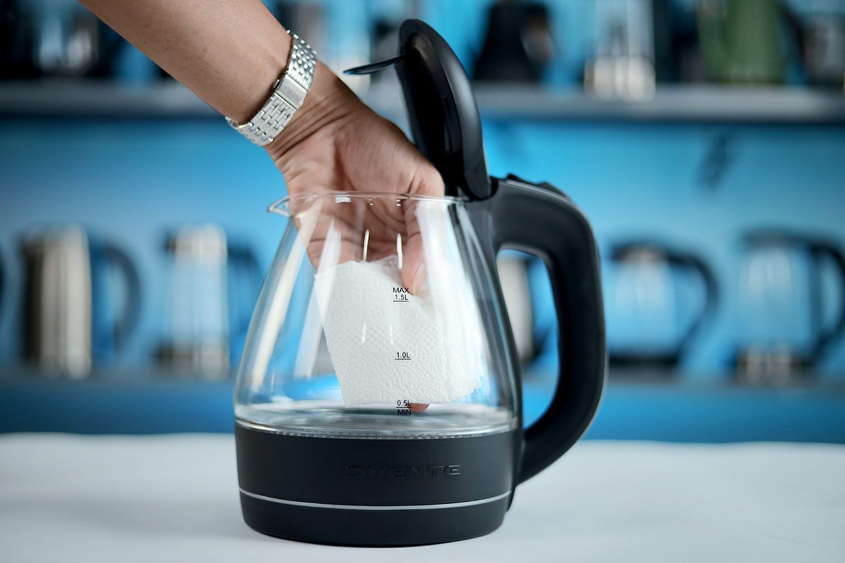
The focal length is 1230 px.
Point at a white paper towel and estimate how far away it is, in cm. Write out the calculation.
Location: (399, 333)
Edge pixels: (314, 289), (480, 374)
Size in pixels = √((480 - 314)² + (374 - 289)²) = 186 px
Actual size ≈ 9.6 cm
Distance = focal length × actual size / size in pixels = 1230 × 9.6 / 186 = 63.5 cm
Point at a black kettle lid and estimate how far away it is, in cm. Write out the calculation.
Location: (439, 107)
Edge pixels: (404, 23), (478, 199)
Size in pixels = √((478 - 404)² + (199 - 23)²) = 191 px
Actual size ≈ 10.6 cm
Distance = focal length × actual size / size in pixels = 1230 × 10.6 / 191 = 68.3 cm
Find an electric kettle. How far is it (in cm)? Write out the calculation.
Location: (412, 340)
Edge pixels: (345, 543), (463, 70)
Size in pixels = √((463 - 345)² + (543 - 70)²) = 487 px
Actual size ≈ 25.7 cm
Distance = focal length × actual size / size in pixels = 1230 × 25.7 / 487 = 64.9 cm
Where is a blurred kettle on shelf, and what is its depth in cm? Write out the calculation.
Location: (74, 299)
Edge pixels: (72, 226), (78, 377)
Size in pixels = √((78 - 72)² + (377 - 226)²) = 151 px
Actual size ≈ 18.5 cm
Distance = focal length × actual size / size in pixels = 1230 × 18.5 / 151 = 150.7 cm
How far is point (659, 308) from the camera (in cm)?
155.2
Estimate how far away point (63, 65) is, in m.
1.524
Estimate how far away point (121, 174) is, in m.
1.715
